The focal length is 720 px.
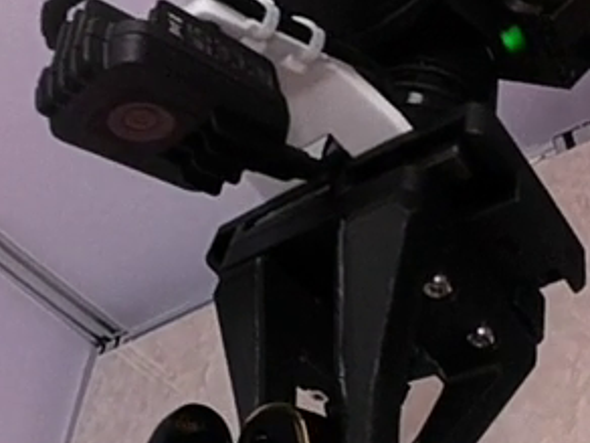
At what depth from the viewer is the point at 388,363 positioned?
0.151 metres

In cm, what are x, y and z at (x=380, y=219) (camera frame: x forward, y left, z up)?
(16.7, -2.0, 0.1)

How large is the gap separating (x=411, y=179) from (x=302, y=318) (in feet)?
0.158

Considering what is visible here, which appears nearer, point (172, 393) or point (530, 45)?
point (530, 45)

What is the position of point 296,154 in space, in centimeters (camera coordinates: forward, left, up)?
(18.8, 0.0, 1.8)

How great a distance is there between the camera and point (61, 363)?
2.896 feet

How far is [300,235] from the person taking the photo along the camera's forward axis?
18.5 centimetres

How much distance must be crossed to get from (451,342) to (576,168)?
44.4 cm

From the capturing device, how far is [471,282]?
17.3cm

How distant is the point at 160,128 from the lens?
15.6cm

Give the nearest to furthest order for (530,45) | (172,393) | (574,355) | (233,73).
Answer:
(233,73) < (530,45) < (574,355) < (172,393)

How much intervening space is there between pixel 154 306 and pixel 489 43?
0.733m

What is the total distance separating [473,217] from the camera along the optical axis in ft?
0.573

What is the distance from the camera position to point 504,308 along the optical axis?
0.590 feet

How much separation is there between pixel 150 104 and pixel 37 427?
770 millimetres

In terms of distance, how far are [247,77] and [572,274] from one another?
0.103 m

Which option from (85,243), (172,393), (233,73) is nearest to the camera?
(233,73)

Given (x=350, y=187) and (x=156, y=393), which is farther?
(x=156, y=393)

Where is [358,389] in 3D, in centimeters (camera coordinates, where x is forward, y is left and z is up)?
(14.9, -1.3, -3.6)

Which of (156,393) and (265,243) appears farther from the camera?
(156,393)

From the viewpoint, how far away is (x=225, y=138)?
16.3 centimetres

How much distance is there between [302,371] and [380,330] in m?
0.037

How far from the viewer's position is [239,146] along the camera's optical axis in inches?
6.57
